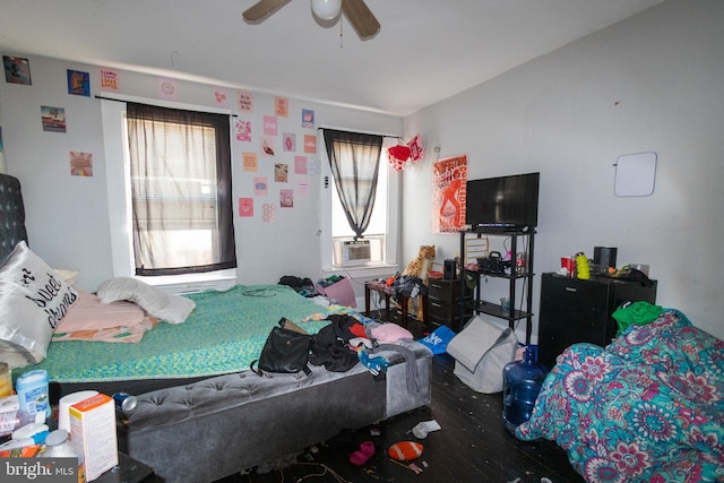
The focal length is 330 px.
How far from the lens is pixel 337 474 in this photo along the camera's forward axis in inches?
67.4

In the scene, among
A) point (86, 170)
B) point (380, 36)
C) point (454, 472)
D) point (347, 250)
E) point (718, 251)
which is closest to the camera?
point (454, 472)

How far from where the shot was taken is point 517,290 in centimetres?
328

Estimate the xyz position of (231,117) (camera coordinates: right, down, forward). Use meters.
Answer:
(-1.42, -1.35, 3.59)

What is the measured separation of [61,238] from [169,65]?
1.85 meters

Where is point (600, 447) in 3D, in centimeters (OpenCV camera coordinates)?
(112, 97, 156)

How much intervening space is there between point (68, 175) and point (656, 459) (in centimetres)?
448

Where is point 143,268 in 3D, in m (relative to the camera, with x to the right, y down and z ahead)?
(-2.17, 0.27, 3.29)

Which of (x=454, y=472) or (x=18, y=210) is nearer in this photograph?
(x=454, y=472)

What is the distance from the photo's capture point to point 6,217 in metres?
2.42

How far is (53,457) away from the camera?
72cm

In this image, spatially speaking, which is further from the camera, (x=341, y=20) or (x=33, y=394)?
(x=341, y=20)

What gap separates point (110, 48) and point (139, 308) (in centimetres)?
217

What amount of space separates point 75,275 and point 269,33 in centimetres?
242

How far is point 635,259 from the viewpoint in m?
2.42

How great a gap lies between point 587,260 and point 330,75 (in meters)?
2.81

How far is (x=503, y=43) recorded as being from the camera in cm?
271

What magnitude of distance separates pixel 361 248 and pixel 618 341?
296cm

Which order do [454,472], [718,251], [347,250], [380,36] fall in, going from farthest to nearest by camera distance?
1. [347,250]
2. [380,36]
3. [718,251]
4. [454,472]

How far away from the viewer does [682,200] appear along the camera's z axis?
7.11 ft

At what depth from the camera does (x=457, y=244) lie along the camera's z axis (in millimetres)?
3906

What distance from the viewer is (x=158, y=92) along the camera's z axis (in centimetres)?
328
